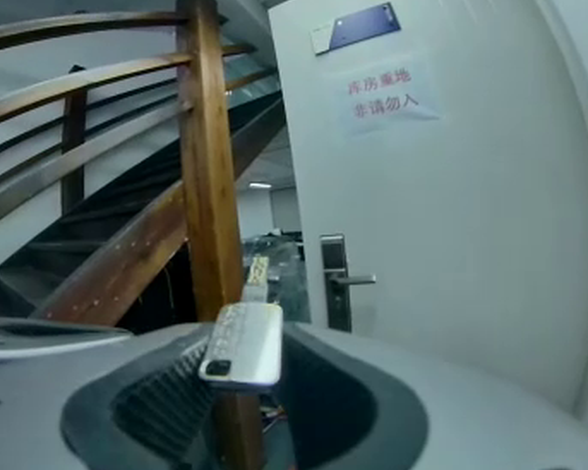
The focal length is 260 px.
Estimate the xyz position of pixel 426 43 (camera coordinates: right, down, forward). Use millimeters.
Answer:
(402, -523, 598)

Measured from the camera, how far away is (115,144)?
0.56 metres

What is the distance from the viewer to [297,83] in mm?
750

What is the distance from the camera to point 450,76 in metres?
0.59

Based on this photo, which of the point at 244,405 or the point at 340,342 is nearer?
the point at 340,342

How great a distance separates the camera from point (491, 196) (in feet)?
1.99

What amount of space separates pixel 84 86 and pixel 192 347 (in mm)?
750

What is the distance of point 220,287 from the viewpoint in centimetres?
89.4

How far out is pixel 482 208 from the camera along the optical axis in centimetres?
61.9

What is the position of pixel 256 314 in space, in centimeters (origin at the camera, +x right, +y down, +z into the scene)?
(-1.5, 3.4, 11.0)

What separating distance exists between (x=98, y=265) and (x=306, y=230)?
0.62 meters

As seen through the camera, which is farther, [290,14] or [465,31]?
[290,14]

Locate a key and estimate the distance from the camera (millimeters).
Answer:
(244,342), 101 millimeters

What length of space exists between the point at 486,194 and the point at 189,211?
0.94m

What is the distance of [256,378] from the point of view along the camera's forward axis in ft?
0.29

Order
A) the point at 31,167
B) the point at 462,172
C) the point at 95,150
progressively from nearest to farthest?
the point at 95,150 → the point at 462,172 → the point at 31,167

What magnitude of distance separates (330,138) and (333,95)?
13.5 cm

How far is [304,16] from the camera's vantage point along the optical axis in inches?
27.75
